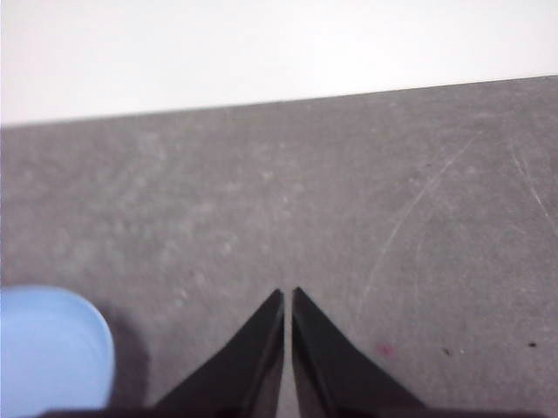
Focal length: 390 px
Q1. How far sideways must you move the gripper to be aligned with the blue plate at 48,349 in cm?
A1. 17.0 centimetres left

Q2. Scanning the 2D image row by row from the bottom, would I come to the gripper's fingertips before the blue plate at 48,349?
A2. no

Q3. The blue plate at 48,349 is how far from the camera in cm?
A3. about 28.1 centimetres

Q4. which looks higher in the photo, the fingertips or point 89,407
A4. the fingertips

